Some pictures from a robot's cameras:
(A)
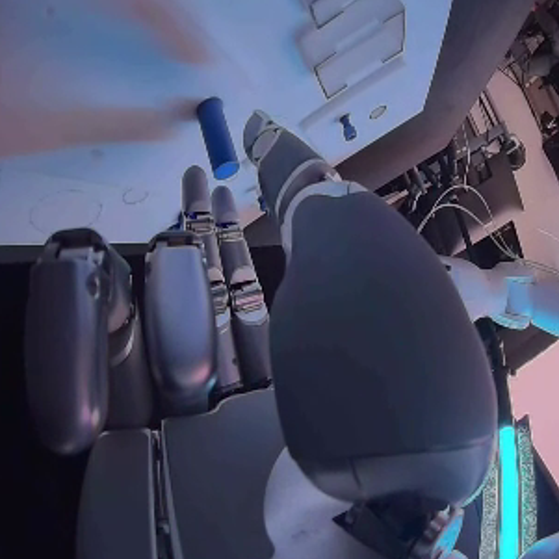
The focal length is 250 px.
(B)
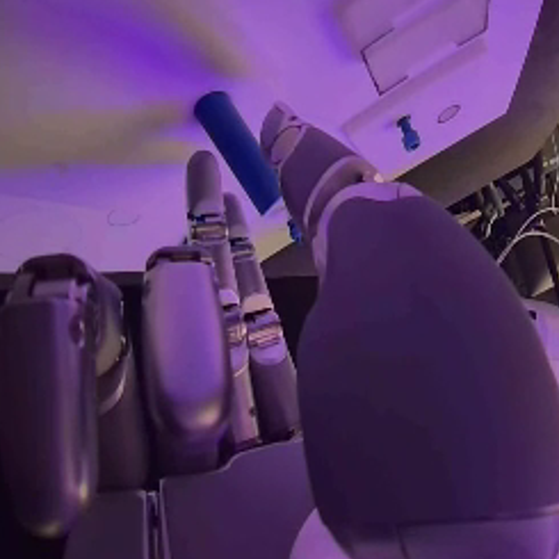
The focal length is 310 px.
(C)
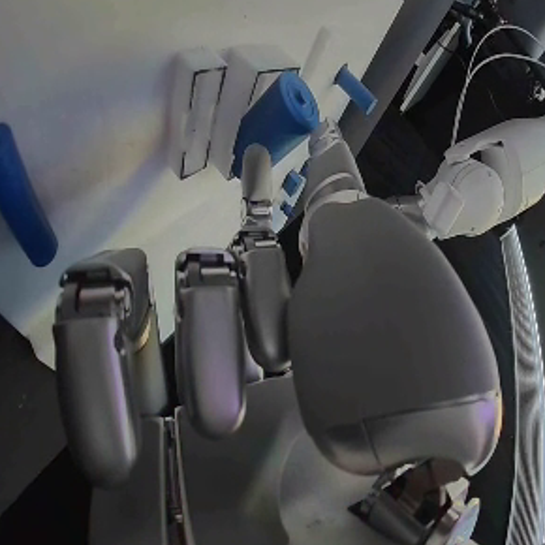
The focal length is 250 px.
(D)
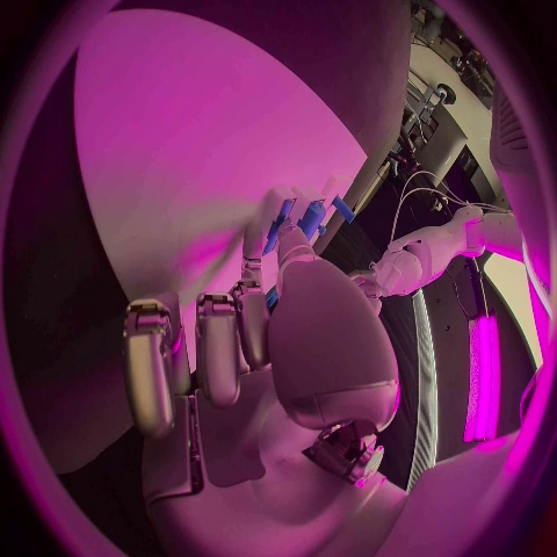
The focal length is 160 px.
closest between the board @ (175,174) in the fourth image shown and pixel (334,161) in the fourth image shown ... board @ (175,174) in the fourth image shown
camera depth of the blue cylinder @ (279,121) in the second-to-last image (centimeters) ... 12.2
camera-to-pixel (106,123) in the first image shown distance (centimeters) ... 11.6
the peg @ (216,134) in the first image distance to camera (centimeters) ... 12.6
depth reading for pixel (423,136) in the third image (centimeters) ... 199.2
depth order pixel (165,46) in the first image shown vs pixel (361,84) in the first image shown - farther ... pixel (361,84) in the first image shown
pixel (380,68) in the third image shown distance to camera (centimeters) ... 30.7
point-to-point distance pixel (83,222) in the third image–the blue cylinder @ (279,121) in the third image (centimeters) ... 11.0
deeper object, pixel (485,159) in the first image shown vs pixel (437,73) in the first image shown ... pixel (485,159) in the first image shown
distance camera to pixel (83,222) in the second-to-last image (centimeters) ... 10.8
